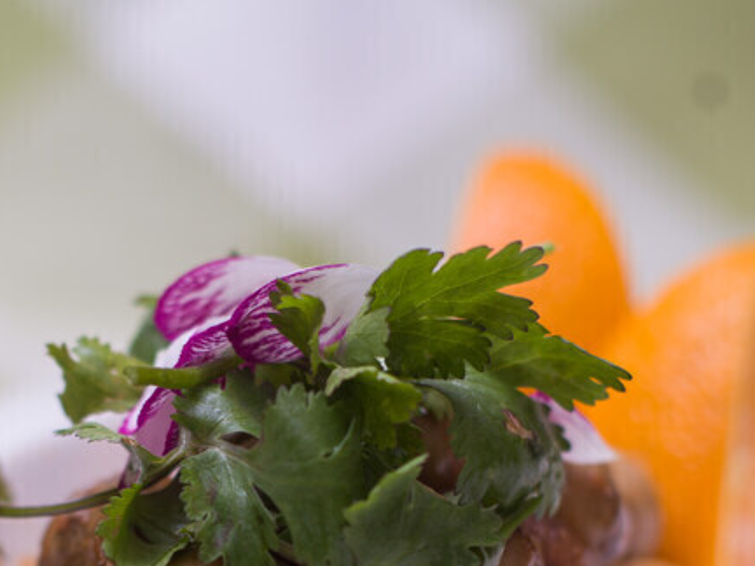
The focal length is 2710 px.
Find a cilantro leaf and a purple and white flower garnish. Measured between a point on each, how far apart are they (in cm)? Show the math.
Cilantro leaf: at (311, 472), depth ≈ 31.6 cm
Purple and white flower garnish: at (240, 325), depth ≈ 33.1 cm
Difference in the image plane ≈ 2.1 cm
Depth difference = 33.1 - 31.6 = 1.5 cm
Distance = √(difference in the image plane² + depth difference²) = √(2.1² + 1.5²) = 2.6 cm
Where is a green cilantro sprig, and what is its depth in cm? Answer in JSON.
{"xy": [325, 456], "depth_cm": 31.6}
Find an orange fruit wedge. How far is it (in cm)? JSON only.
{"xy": [703, 420], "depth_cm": 39.9}
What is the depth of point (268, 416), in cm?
31.8
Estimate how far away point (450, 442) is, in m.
0.330
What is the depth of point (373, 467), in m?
0.321
